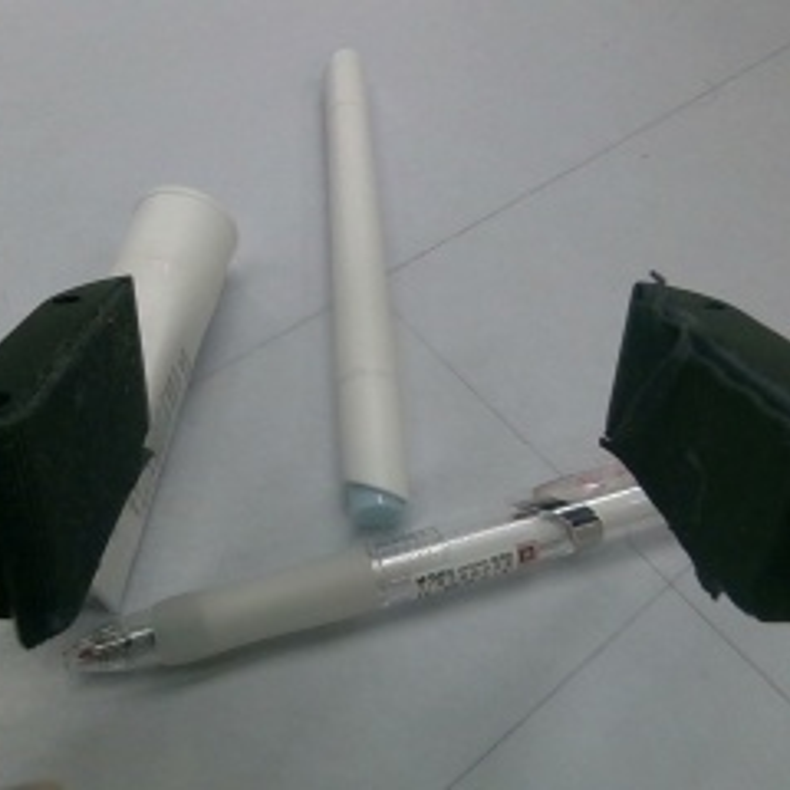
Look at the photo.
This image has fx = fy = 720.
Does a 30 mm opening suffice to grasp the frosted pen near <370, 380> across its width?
Yes.

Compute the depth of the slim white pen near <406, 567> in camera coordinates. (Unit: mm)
127

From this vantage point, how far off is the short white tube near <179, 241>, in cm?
15.1

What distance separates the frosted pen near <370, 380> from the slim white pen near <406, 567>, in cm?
3.9

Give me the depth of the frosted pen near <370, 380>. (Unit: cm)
14.6

